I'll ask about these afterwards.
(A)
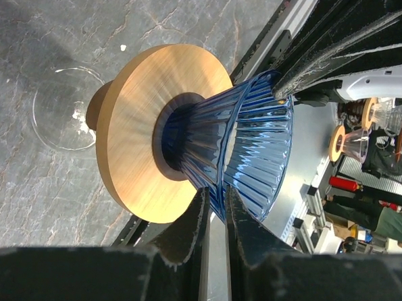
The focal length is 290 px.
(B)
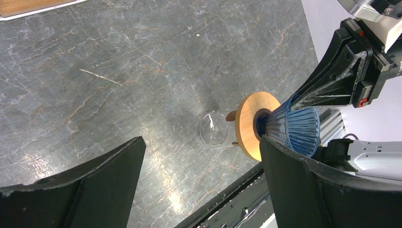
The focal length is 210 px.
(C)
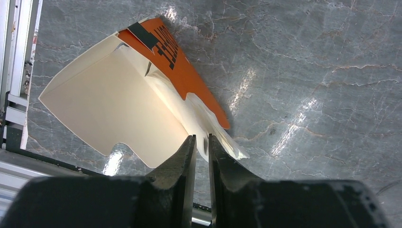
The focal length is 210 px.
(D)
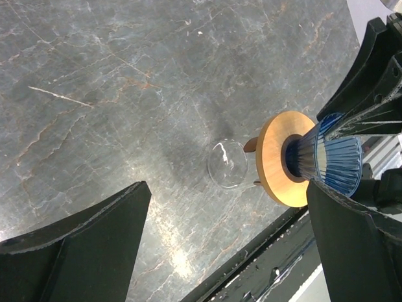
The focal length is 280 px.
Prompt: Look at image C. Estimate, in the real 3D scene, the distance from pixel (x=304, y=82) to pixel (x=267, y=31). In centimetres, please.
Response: 7.6

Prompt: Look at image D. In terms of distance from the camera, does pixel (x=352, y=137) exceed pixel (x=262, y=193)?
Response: No.

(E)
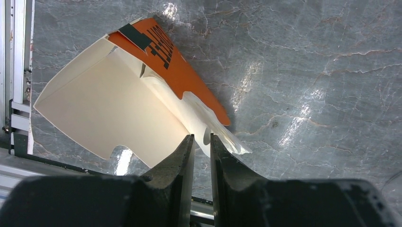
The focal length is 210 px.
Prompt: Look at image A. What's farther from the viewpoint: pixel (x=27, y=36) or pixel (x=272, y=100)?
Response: pixel (x=27, y=36)

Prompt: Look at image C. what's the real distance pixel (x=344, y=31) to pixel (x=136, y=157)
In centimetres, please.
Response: 28.9

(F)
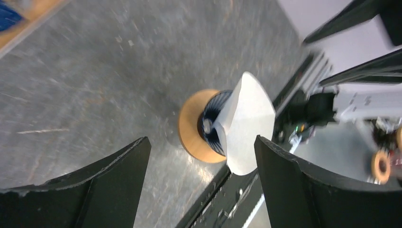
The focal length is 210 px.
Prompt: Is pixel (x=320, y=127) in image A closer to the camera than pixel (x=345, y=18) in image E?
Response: No.

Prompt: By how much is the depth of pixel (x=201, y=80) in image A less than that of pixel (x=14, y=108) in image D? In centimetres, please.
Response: 12.8

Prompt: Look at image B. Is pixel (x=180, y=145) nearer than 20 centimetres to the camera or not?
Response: No.

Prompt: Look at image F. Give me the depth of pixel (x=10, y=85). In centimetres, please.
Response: 33.8

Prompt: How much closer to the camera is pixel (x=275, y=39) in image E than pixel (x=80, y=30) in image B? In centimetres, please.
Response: 12.3

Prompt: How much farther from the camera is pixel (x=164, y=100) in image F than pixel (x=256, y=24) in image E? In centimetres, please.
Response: 25.1

